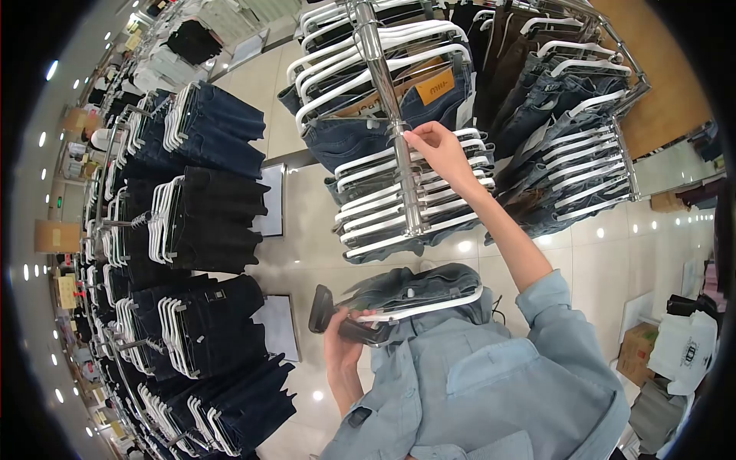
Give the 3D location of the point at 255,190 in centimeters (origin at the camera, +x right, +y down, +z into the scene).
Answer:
(-64.5, -26.9, 116.4)

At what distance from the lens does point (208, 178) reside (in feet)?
2.663

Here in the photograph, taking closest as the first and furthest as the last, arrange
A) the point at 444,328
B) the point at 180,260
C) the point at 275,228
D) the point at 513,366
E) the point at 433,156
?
the point at 513,366, the point at 433,156, the point at 444,328, the point at 180,260, the point at 275,228

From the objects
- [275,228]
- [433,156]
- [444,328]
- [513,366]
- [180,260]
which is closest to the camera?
[513,366]

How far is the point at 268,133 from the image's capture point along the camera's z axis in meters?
1.808

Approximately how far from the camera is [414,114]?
1.493 feet

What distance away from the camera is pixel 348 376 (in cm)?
38.7

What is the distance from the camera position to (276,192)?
5.805 feet

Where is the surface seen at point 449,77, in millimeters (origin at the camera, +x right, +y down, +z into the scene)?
(147, -314, 365)

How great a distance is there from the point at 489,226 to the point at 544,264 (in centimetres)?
12.1

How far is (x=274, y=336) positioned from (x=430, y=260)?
139.5 cm

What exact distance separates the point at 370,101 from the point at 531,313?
482mm

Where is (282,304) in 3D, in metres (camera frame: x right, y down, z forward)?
(-0.737, 0.526, 1.756)

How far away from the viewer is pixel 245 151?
1085 mm

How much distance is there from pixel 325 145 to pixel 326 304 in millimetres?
333

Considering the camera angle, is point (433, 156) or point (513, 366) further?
point (433, 156)

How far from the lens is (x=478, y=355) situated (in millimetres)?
252

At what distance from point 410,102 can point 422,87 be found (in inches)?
1.80

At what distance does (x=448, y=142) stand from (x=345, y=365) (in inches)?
16.66

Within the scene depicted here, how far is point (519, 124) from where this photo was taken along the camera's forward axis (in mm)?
483

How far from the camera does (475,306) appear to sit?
479mm

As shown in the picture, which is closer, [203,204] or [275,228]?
[203,204]
